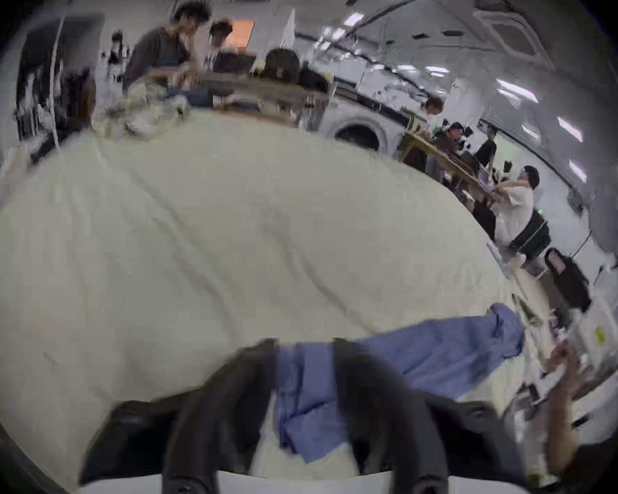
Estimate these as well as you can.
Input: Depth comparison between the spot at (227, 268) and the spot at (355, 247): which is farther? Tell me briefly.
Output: The spot at (355, 247), it's more distant.
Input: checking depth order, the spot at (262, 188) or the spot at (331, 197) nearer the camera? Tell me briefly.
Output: The nearer one is the spot at (262, 188).
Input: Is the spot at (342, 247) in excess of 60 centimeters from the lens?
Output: No
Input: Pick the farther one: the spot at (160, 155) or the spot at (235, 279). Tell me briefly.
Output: The spot at (160, 155) is the farther one.
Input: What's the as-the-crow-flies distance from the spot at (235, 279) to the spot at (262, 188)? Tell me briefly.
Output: Straight line: 20.1 centimeters.
